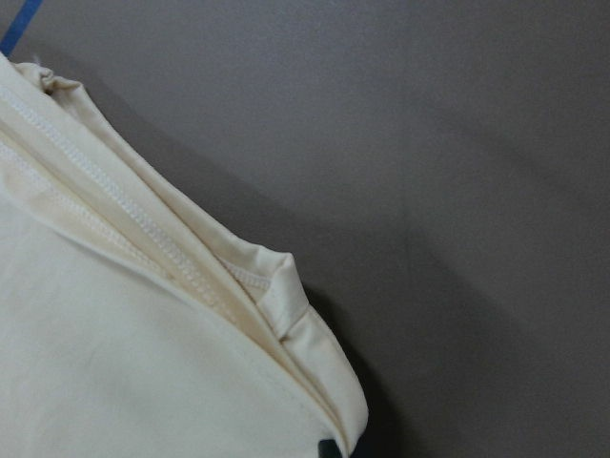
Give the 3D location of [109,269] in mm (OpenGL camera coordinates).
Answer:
(-92, -19, -205)

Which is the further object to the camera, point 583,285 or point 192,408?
point 192,408

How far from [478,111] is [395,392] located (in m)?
0.121

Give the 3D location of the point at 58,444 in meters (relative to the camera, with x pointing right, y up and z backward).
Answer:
(-0.122, -0.106, -0.215)

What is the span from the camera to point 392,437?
18.6 centimetres

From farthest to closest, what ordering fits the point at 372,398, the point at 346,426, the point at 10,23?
the point at 10,23
the point at 372,398
the point at 346,426

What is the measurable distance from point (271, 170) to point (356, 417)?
0.109m

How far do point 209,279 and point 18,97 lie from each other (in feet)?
0.459

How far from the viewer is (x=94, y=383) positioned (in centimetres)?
21.0

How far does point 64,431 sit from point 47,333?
48mm

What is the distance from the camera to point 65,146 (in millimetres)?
214

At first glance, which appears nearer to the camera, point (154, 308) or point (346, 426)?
point (346, 426)

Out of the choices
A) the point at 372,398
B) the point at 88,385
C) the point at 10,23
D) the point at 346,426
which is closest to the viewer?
the point at 346,426

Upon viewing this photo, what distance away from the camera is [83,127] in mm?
215

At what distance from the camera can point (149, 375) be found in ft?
0.654

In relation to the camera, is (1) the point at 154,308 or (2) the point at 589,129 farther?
(1) the point at 154,308

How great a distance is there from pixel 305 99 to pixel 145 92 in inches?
3.32

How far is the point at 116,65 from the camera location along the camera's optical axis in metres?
0.225

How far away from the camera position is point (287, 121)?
0.653ft

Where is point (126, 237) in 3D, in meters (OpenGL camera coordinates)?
(-0.082, -0.004, -0.201)

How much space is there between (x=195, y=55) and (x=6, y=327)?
0.168 metres

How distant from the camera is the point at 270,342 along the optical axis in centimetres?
17.8

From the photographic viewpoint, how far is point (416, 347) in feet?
0.602
